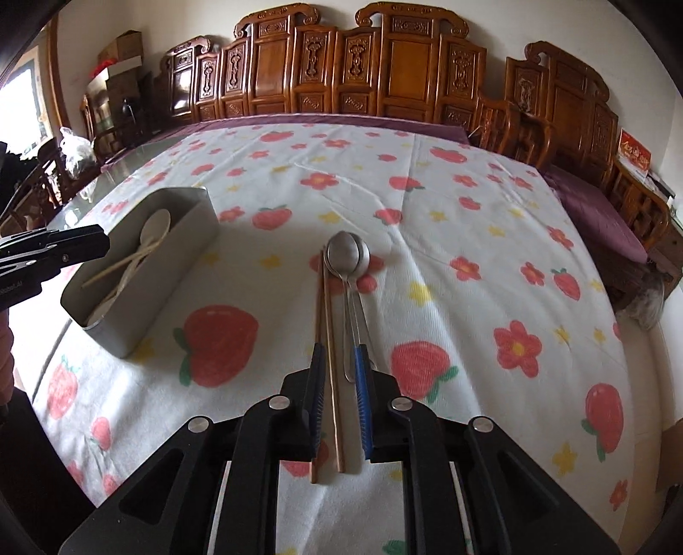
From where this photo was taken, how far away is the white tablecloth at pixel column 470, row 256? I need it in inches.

approximately 10.3 inches

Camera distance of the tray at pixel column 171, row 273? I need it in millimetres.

approximately 227 millimetres

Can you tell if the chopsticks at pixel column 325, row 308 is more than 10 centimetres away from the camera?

yes

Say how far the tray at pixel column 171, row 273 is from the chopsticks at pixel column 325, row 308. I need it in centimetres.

approximately 16.2 centimetres

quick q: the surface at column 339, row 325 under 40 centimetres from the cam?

yes

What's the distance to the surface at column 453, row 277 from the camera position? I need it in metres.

approximately 0.244 metres

